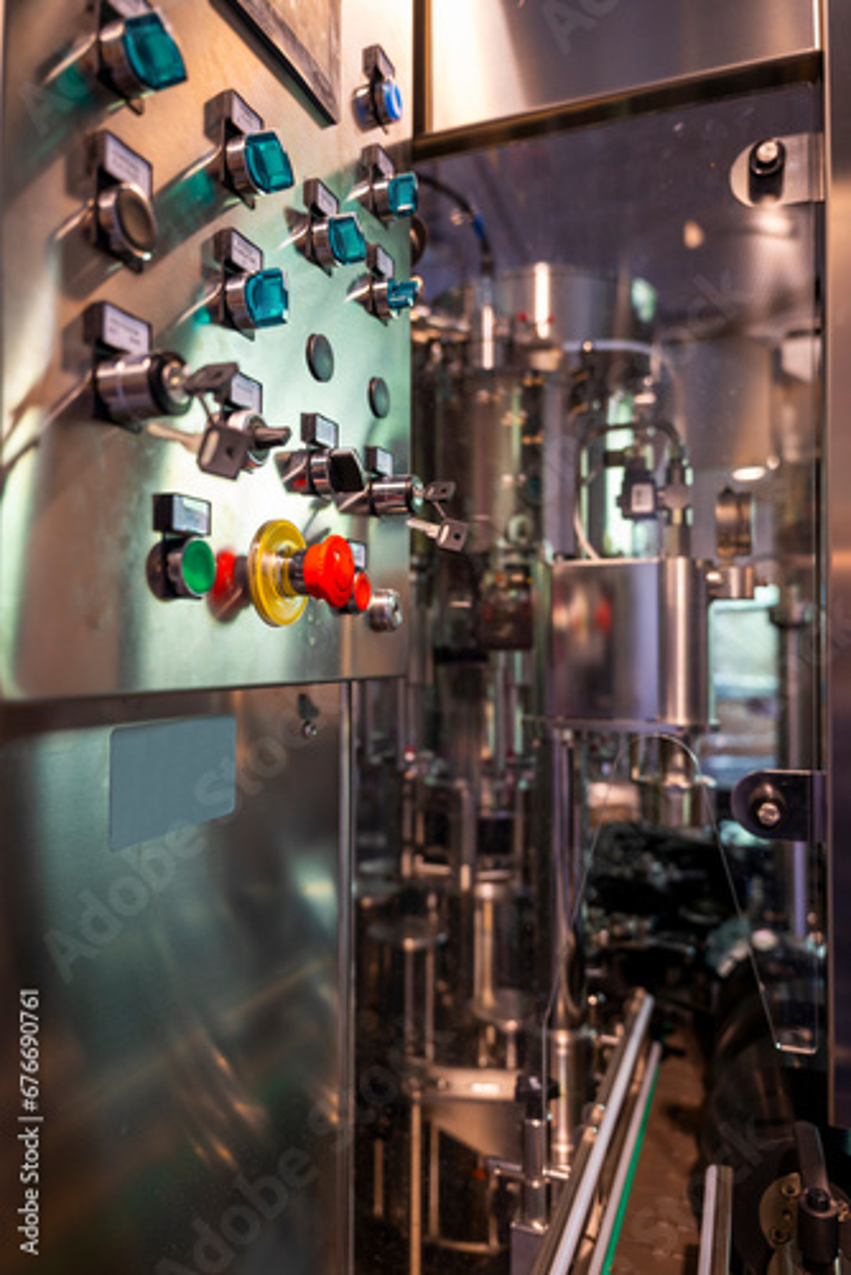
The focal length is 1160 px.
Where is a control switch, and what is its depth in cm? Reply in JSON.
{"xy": [248, 149], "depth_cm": 43.7}
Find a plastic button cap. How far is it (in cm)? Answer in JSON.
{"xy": [154, 52], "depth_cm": 38.6}
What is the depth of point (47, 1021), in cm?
41.6
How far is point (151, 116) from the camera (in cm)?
40.7
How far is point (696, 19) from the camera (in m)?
0.599
